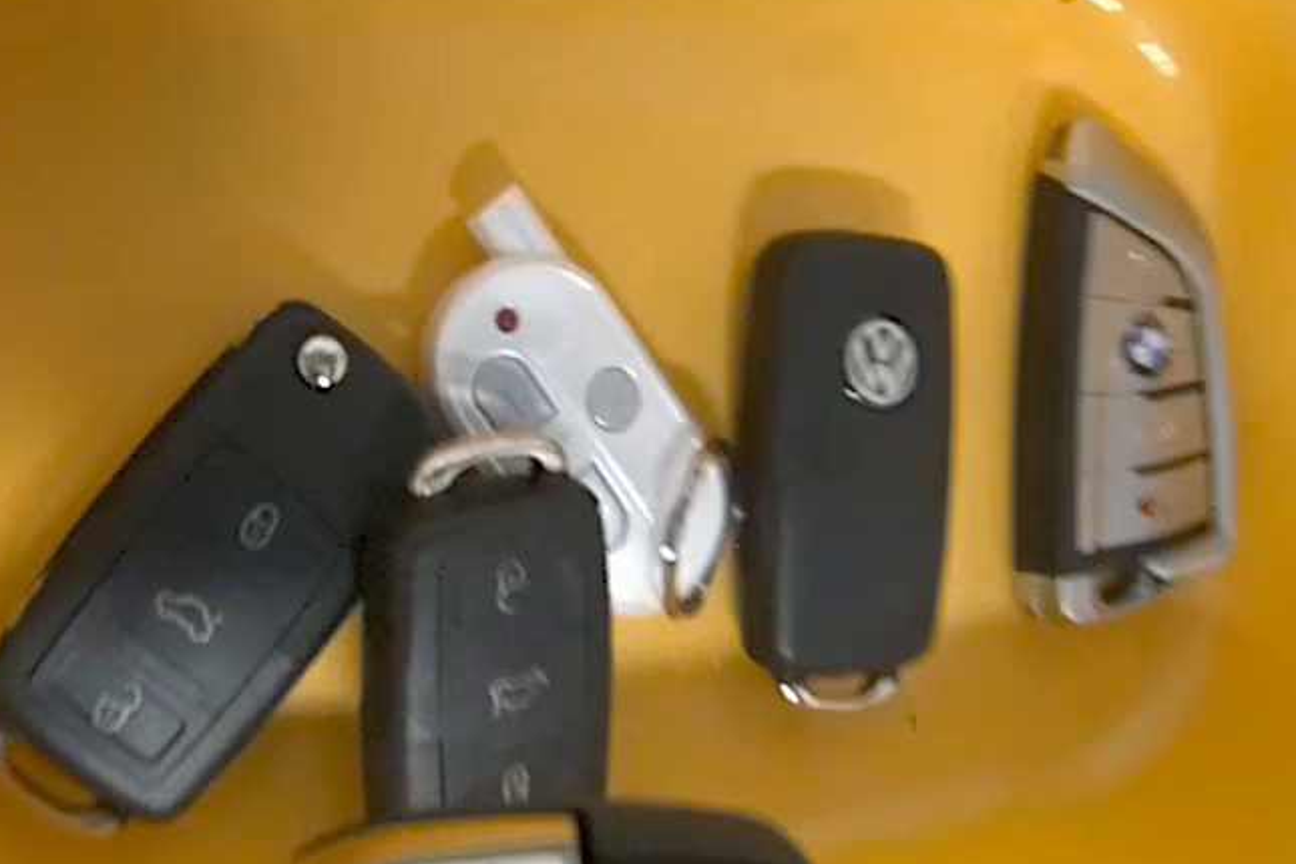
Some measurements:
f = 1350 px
Figure out the length of the black three-button car key at column 183, row 613. In cm, please. Return JSON. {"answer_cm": 6.0}
Teleop here, how wide is the black three-button car key at column 183, row 613 so I can set the jaws? In cm, please. Return JSON. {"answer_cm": 3.1}
How far away from the viewer does the black three-button car key at column 183, row 613 sit? In cm, please. Return JSON. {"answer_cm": 15.9}
The black three-button car key at column 183, row 613 to the white fob at column 545, row 362, how far? In cm, please. Return JSON. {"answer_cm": 5.8}
